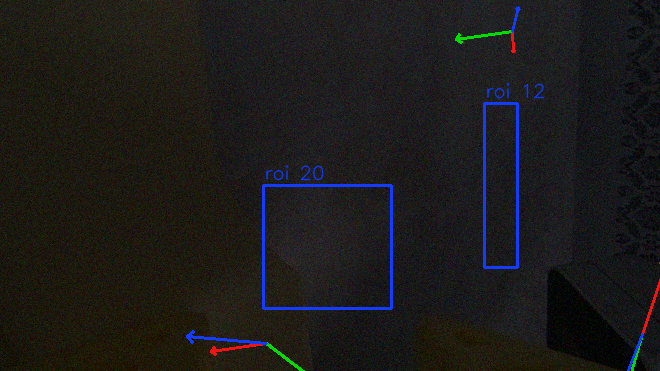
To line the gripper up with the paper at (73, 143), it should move 3.9 cm to the left and 4.4 cm up.
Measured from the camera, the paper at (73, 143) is 7.3 cm away.
